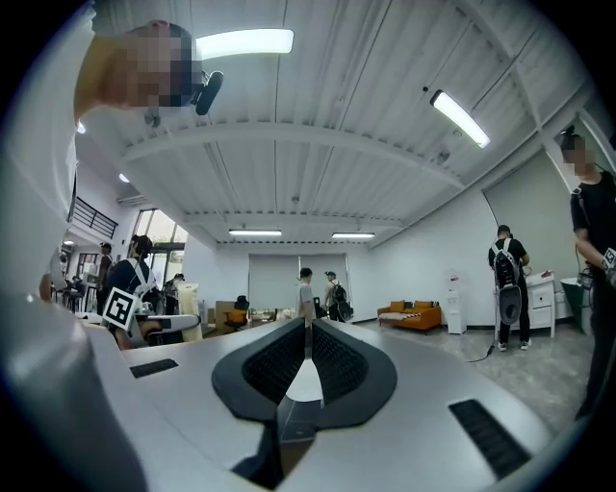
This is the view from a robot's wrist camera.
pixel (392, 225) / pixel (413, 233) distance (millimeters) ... 634
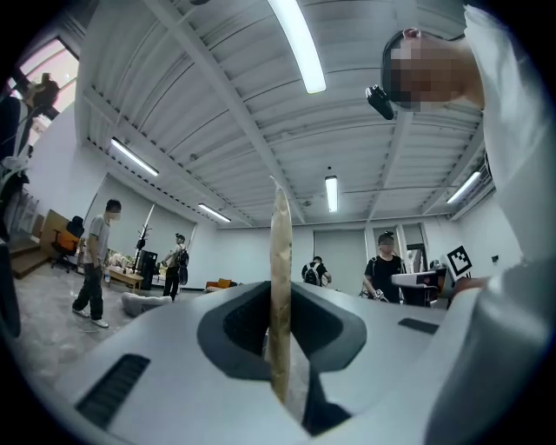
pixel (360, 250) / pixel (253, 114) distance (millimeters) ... 4062
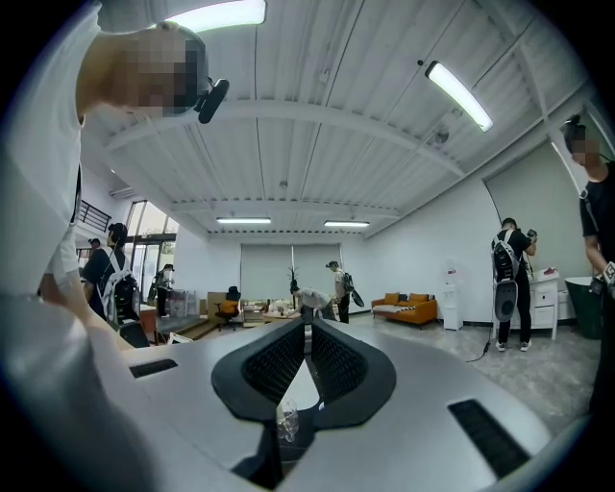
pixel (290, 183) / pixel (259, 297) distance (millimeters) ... 3606
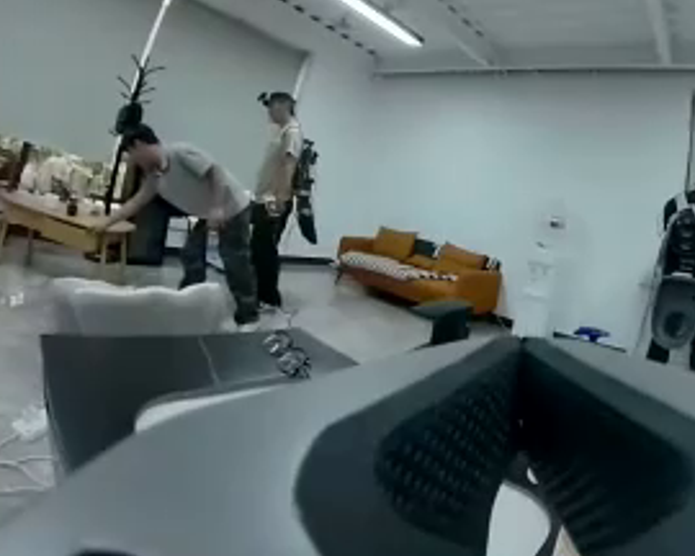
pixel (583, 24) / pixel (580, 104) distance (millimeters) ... 819
